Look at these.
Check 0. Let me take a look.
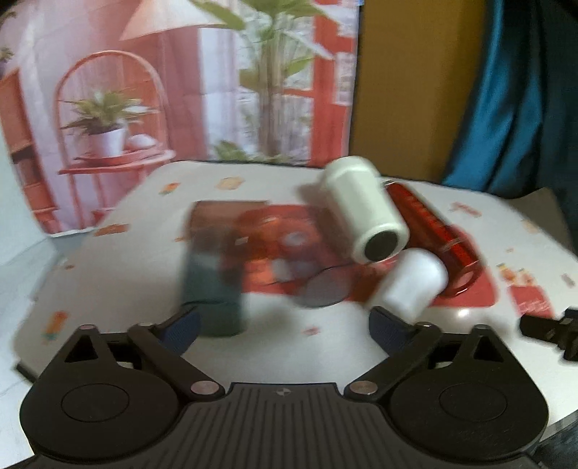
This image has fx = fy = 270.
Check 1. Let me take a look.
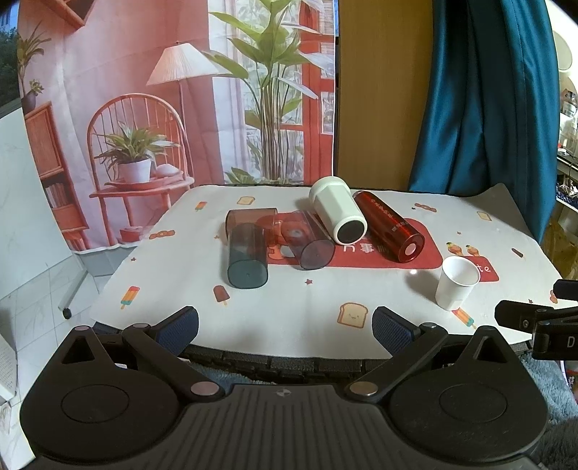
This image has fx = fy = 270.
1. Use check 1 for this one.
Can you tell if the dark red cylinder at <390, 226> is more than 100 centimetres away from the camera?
No
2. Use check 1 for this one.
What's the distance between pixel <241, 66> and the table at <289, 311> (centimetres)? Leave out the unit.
71.6
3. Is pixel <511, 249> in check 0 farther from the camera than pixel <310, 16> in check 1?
No
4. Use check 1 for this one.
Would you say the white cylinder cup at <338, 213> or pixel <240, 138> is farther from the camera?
pixel <240, 138>
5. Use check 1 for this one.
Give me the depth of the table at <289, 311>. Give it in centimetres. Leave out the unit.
38.2
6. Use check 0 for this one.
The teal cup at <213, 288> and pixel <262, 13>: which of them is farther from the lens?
pixel <262, 13>
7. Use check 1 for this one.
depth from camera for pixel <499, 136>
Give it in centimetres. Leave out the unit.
48.9
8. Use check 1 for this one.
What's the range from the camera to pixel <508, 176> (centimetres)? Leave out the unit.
52.5
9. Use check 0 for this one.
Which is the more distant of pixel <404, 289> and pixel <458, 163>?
pixel <458, 163>
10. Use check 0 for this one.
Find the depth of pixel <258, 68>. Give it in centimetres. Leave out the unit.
55.9
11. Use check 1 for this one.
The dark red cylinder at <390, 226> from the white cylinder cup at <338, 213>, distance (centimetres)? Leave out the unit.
9.9
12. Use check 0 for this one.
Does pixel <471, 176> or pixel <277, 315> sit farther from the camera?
pixel <471, 176>
